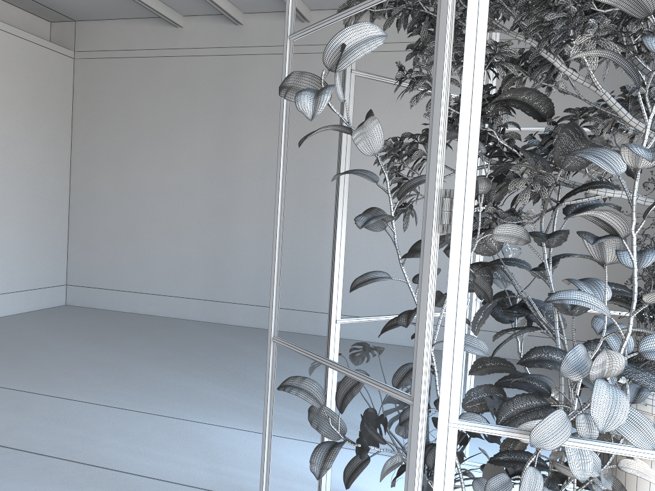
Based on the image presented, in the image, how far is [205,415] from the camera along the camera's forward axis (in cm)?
446

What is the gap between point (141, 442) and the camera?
389 cm

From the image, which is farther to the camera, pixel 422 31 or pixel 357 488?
pixel 357 488

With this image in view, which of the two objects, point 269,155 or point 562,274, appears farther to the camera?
point 269,155

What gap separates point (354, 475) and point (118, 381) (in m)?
3.86

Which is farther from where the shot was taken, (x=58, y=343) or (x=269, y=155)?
(x=269, y=155)

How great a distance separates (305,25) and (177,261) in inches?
148

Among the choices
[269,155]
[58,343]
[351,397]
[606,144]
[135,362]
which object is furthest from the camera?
[269,155]

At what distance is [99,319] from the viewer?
7866mm

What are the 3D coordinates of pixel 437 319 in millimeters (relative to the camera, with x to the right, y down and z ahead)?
(1393, 946, 7204)

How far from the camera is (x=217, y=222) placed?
26.3 ft

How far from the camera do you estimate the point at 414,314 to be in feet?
5.15

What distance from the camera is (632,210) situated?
1.18 m

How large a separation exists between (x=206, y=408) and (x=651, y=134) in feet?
12.4

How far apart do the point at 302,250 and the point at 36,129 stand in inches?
163

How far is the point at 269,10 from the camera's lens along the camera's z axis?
300 inches

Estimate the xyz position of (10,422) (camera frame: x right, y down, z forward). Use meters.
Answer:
(-2.29, 1.28, 4.11)

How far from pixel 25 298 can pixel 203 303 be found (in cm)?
249

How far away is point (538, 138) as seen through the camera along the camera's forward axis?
6.79 meters

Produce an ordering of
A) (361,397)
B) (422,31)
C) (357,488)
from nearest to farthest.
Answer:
(422,31), (357,488), (361,397)

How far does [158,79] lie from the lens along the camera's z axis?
26.9 ft

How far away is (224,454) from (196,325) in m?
4.25

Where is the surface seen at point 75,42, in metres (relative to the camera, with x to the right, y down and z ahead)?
(-3.81, -3.07, 8.58)
